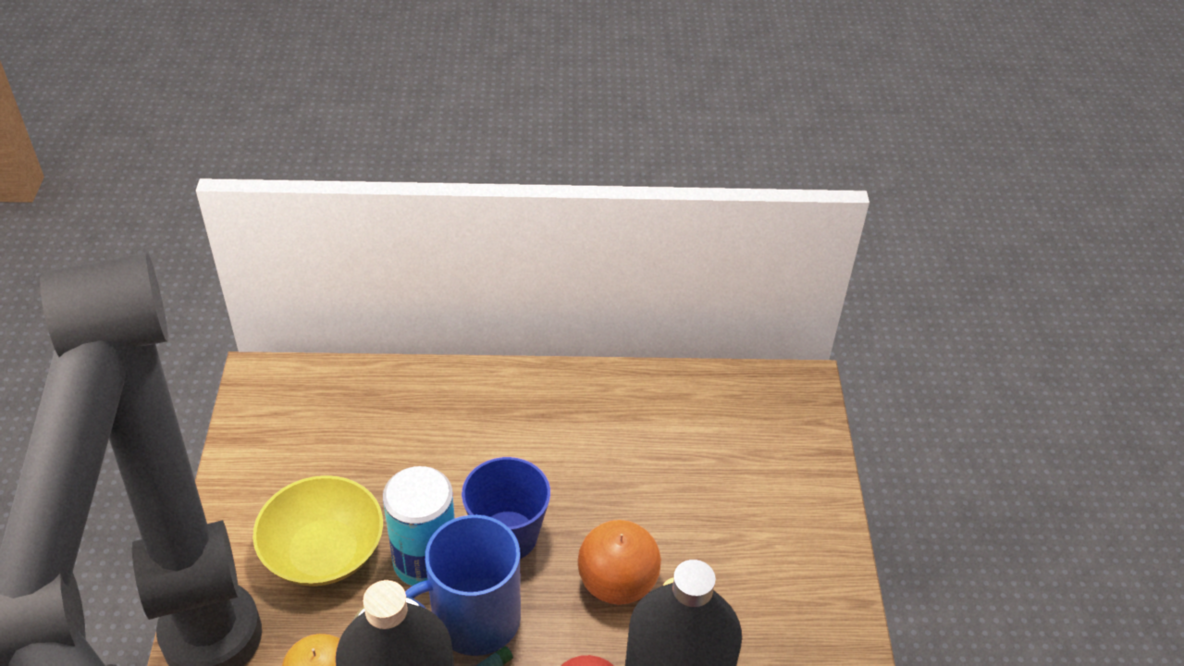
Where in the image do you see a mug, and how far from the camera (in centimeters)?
(474, 568), 123.6 centimeters

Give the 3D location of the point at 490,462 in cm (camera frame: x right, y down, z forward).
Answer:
(-10.3, 13.2, 125.9)

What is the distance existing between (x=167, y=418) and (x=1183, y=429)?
2.259 meters

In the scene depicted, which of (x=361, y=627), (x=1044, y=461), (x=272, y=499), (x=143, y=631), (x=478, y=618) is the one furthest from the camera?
(x=1044, y=461)

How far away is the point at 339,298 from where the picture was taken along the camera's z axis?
1.474 m

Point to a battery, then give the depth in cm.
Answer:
[498,658], 118.0 cm

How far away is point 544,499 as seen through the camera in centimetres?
125.0

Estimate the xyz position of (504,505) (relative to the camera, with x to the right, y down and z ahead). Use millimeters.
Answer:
(-92, 181, 1300)

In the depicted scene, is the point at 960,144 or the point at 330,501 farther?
the point at 960,144

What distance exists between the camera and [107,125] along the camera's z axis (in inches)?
125.63

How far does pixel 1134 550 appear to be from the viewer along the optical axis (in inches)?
94.32

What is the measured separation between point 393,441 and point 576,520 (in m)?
0.227

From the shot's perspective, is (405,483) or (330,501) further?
(330,501)

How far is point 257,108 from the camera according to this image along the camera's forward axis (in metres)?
3.258

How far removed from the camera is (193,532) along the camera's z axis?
1.066 metres

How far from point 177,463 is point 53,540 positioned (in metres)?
0.121

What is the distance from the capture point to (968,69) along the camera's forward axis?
3.480 m

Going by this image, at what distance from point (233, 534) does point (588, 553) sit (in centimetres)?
37.6

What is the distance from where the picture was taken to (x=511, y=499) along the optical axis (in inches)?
51.01
